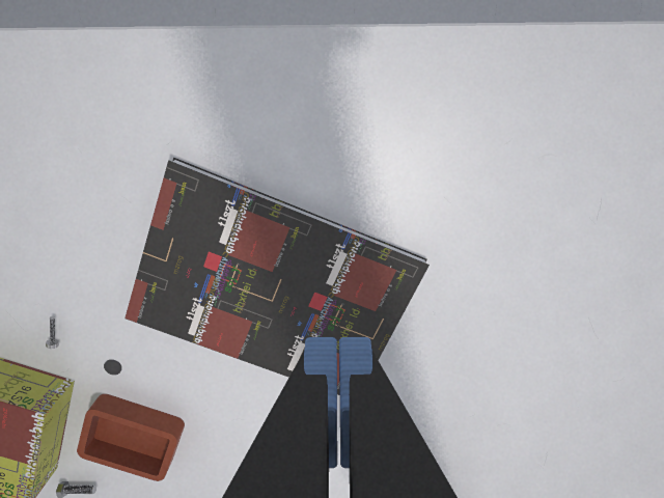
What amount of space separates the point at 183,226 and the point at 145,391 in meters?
0.21

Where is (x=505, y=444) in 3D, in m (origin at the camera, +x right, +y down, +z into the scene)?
(0.194, 0.218, 0.515)

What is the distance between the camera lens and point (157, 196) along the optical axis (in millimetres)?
423

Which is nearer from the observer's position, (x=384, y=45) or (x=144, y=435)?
(x=384, y=45)

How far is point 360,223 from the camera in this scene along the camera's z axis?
0.43 meters

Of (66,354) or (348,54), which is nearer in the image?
(348,54)

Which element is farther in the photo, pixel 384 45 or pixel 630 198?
pixel 630 198

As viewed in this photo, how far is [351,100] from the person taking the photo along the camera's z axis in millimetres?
386

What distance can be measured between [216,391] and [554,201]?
1.281ft

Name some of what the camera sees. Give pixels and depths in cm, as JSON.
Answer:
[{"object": "book", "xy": [263, 274], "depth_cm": 43.3}, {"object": "coin", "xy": [112, 366], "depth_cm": 49.2}, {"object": "bolt", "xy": [52, 339], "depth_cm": 47.6}, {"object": "tray", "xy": [128, 440], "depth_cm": 52.8}]

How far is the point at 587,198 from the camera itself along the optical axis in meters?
0.41

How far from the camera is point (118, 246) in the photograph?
443 mm

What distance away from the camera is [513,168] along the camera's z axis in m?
0.40

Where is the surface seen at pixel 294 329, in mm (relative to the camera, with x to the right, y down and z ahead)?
(-37, 79, 454)

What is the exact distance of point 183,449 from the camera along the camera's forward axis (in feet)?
1.75

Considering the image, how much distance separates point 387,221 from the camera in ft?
1.39

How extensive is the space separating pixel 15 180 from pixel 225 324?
233 mm
